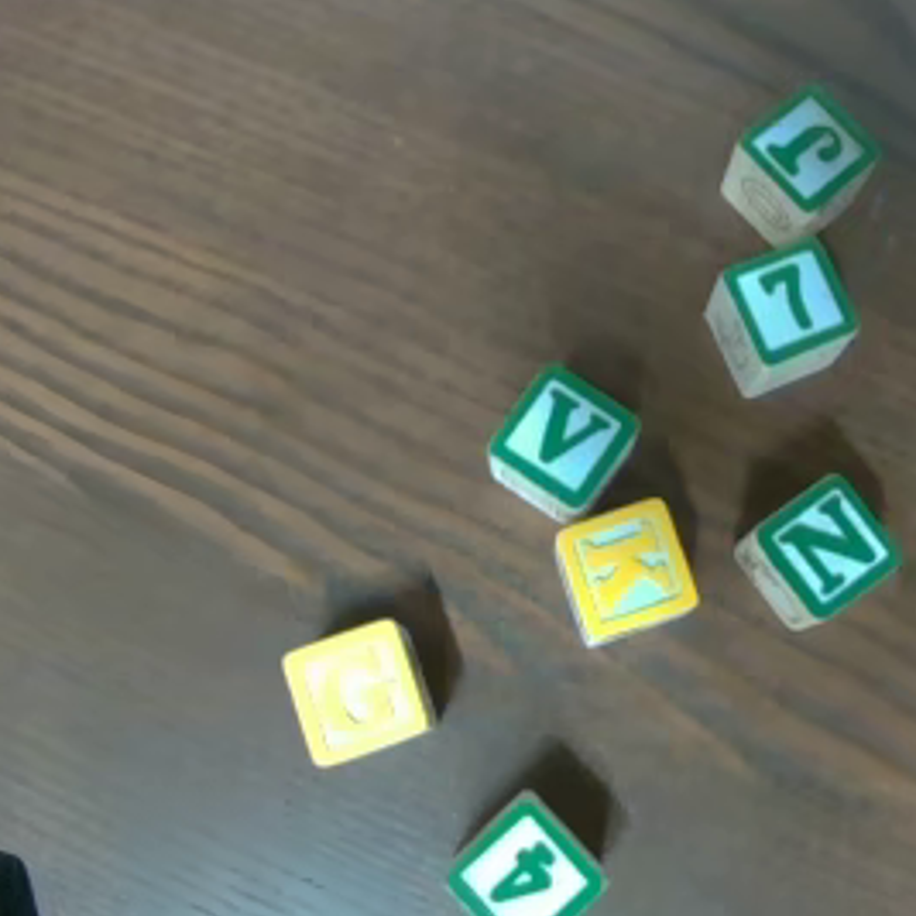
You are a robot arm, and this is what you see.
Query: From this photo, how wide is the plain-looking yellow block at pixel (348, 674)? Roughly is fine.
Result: 3 centimeters or so.
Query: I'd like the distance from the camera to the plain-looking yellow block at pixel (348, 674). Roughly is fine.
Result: It's about 28 centimeters away.
